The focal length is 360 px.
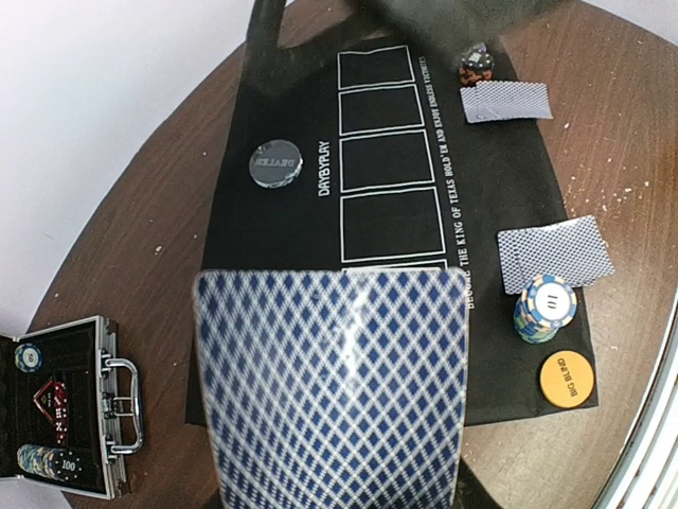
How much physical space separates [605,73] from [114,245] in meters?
0.71

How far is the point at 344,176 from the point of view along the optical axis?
36.5 centimetres

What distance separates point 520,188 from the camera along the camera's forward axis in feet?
1.05

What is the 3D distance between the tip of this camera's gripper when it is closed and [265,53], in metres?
0.12

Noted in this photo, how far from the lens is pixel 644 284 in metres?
0.27

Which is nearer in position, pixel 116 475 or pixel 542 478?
pixel 542 478

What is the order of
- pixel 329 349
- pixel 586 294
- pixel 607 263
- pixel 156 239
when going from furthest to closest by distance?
pixel 156 239 > pixel 586 294 > pixel 607 263 > pixel 329 349

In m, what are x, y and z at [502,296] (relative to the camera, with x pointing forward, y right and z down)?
(0.290, 0.133, 0.028)

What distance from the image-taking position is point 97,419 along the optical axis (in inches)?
11.28

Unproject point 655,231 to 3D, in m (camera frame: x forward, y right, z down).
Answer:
(0.279, 0.323, -0.035)

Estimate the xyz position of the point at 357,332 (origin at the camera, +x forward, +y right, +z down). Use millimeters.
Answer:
(61, 1, 12)

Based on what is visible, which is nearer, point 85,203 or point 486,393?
point 486,393

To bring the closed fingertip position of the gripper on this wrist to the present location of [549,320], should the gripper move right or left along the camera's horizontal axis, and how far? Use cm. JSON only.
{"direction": "right", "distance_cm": 14.3}

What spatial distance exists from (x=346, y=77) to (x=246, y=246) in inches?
9.86

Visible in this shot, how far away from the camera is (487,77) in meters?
0.36

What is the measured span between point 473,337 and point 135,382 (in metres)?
0.34

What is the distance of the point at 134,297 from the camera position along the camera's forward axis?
369 mm

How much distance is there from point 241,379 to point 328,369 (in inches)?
0.62

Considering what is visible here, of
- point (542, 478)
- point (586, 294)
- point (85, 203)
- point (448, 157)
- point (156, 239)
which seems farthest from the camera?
point (85, 203)

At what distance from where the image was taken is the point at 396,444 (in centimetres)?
6.1

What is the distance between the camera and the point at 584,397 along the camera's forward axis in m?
0.23

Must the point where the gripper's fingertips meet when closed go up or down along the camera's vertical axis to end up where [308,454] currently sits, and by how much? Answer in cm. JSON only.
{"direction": "up", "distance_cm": 1.7}

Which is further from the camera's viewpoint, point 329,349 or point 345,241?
point 345,241

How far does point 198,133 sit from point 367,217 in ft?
0.93

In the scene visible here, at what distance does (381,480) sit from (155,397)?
0.35 meters

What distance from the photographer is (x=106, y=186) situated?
44.4cm

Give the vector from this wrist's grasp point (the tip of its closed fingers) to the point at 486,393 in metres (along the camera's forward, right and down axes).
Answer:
(0.168, 0.110, 0.053)
